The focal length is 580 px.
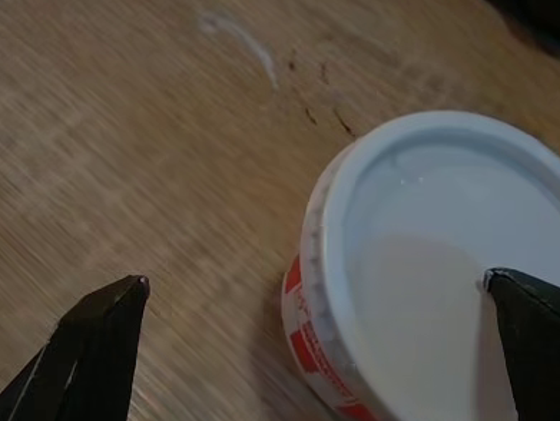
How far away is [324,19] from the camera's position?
0.21 meters

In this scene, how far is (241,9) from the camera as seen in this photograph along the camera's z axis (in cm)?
19.9

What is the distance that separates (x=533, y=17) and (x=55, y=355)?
243 mm

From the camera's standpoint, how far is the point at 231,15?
0.643 feet

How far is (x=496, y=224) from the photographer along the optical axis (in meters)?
0.12

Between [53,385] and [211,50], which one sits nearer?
[53,385]

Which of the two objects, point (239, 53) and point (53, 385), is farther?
point (239, 53)

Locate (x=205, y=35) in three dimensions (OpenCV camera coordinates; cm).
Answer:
(-2.4, -5.7, 18.7)

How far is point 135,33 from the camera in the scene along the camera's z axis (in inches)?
6.99

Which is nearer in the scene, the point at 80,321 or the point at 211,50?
the point at 80,321

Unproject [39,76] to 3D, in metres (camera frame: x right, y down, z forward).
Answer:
(-0.066, -0.037, 0.158)

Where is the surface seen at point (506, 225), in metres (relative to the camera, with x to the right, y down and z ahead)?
(0.046, 0.003, 0.121)

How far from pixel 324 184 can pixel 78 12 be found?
4.26 inches

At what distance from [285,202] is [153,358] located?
5.7cm

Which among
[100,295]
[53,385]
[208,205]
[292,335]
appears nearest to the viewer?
[53,385]

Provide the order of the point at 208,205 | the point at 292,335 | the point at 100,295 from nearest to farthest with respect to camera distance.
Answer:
the point at 100,295 → the point at 292,335 → the point at 208,205

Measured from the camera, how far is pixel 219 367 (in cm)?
13.5

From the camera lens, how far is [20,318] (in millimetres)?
126

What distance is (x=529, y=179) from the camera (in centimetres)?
12.8

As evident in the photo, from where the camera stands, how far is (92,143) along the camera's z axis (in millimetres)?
153

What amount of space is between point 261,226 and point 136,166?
0.04 m

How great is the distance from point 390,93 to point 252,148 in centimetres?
6.0

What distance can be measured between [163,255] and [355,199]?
0.06 m
